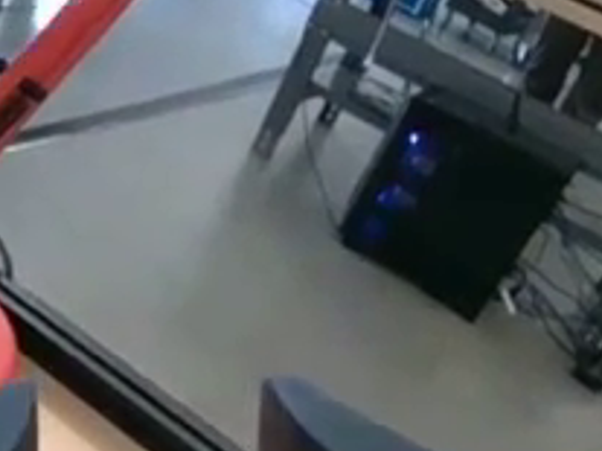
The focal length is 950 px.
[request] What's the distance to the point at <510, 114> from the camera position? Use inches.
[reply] about 103.9 inches
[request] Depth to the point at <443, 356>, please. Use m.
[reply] about 2.548 metres
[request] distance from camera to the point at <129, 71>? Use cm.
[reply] about 333.4 centimetres
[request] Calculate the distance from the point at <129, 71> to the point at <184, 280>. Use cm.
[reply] about 126.7 centimetres
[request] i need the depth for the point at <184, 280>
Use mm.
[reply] about 2316 millimetres
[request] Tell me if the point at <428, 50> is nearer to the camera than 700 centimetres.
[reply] yes
